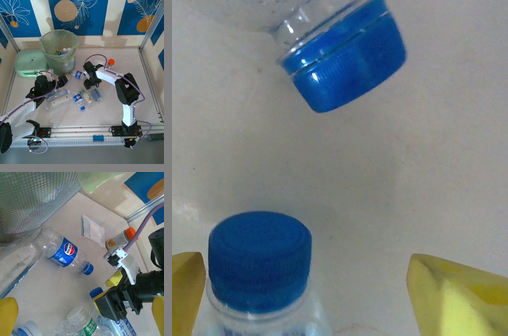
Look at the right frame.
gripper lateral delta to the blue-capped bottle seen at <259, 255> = 1.5 cm left
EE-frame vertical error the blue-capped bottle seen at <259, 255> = 0.8 cm up
